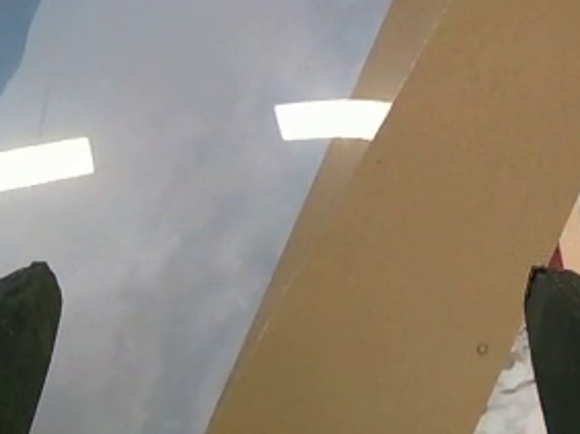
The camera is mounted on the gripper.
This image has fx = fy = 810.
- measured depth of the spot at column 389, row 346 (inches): 13.3
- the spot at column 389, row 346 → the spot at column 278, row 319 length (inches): 2.0
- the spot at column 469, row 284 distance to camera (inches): 13.9
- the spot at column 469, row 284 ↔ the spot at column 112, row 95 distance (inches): 6.7
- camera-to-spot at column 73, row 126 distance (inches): 11.8
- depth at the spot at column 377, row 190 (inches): 13.4
